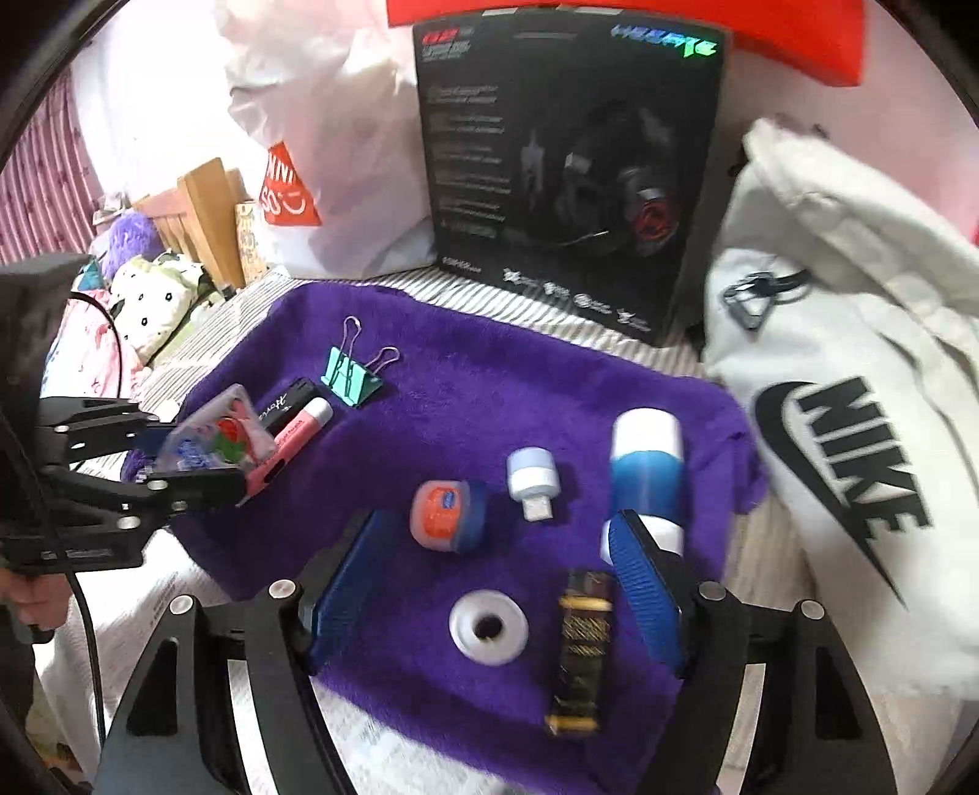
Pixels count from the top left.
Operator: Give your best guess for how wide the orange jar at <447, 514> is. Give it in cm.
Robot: About 3.5 cm.
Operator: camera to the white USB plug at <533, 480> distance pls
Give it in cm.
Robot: I'd say 17.3 cm.
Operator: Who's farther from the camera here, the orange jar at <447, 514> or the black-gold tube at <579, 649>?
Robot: the orange jar
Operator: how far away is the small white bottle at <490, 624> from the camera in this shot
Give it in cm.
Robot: I'd estimate 12.8 cm.
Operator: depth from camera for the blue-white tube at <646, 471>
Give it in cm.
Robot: 16.1 cm.
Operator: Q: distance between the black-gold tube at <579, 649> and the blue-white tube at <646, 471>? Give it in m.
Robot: About 0.085 m apart.
